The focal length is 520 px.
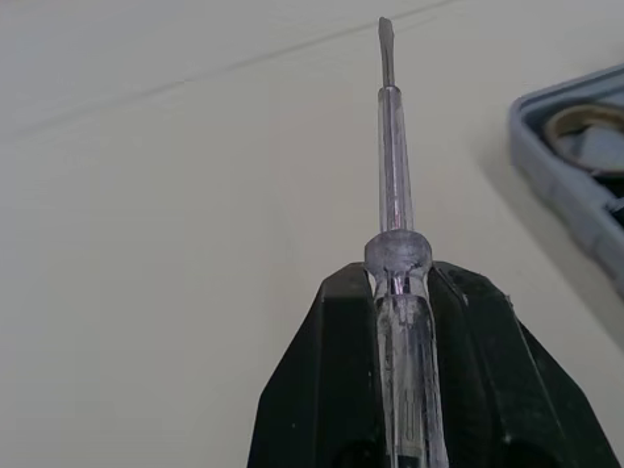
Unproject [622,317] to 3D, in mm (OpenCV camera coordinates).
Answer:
(97, 26, 154)

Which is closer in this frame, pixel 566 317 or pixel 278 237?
pixel 566 317

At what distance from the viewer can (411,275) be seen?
93mm

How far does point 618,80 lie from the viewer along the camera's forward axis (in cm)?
19.7

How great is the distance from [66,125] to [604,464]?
0.27 metres

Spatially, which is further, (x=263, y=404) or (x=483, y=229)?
(x=483, y=229)

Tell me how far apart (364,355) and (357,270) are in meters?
0.03

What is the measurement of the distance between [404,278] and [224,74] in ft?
0.69

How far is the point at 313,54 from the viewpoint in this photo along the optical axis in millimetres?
273

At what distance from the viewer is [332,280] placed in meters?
0.09

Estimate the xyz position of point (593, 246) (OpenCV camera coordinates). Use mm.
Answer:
(92, 4, 162)

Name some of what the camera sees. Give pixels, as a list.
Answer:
- clear screwdriver [389, 164]

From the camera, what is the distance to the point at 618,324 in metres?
0.15

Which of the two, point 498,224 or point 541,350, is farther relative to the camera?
point 498,224

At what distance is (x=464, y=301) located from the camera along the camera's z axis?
0.08m

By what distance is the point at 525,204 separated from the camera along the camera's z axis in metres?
0.19

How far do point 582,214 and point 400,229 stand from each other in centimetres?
8.6

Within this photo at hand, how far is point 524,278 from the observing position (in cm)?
16.9
